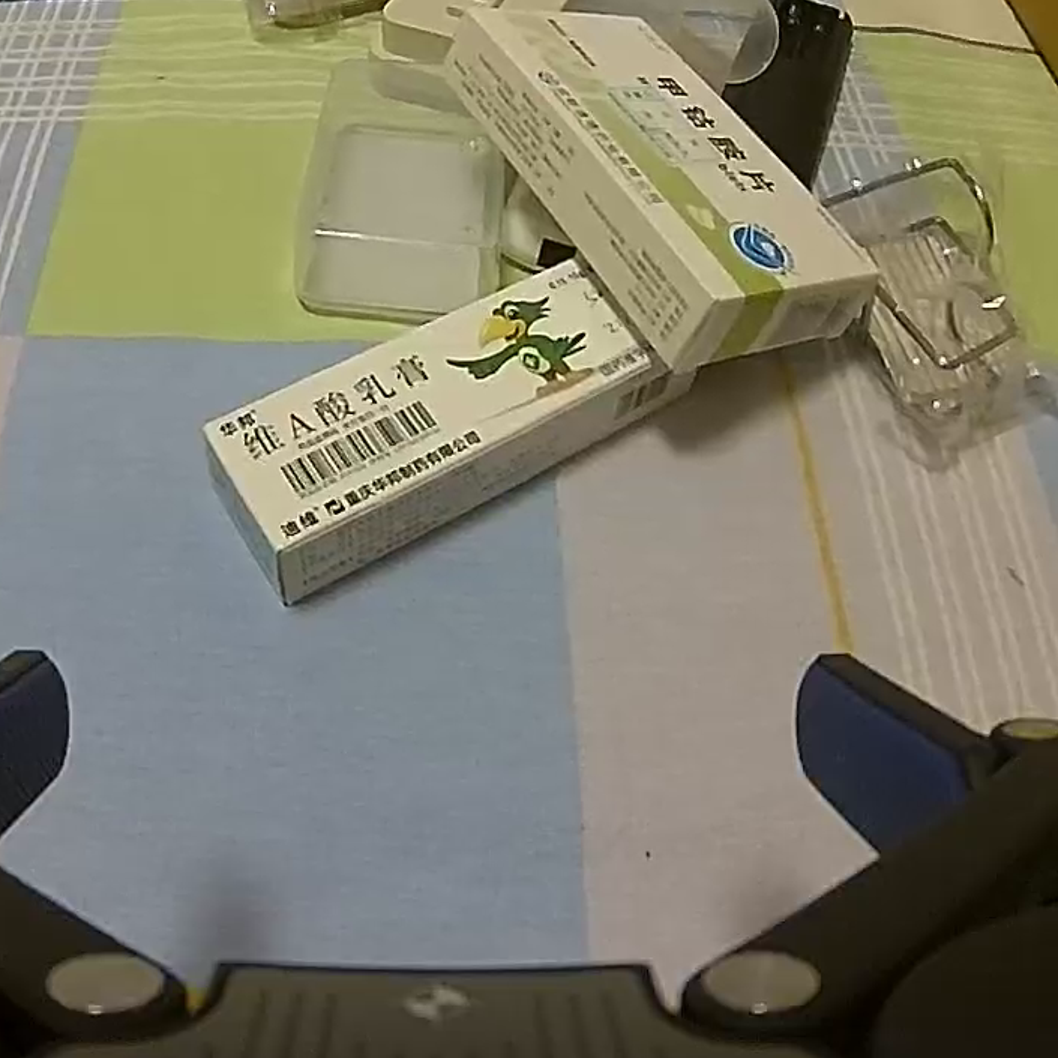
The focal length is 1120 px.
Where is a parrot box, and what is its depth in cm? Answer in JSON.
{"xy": [414, 431], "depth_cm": 25.8}
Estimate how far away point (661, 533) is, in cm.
27.5
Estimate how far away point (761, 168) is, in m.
0.298
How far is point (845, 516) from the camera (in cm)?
28.0
